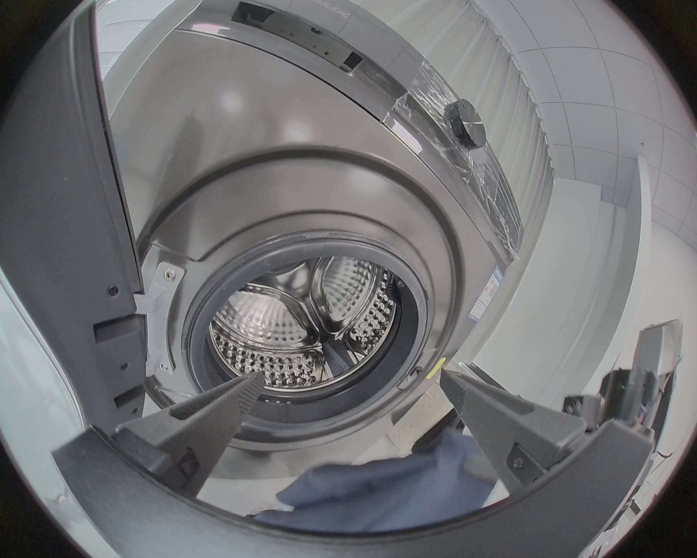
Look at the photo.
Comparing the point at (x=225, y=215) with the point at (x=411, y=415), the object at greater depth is the point at (x=411, y=415).
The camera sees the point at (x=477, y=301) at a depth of 12.0 inches.
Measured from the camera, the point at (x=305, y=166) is 5.3 inches away.
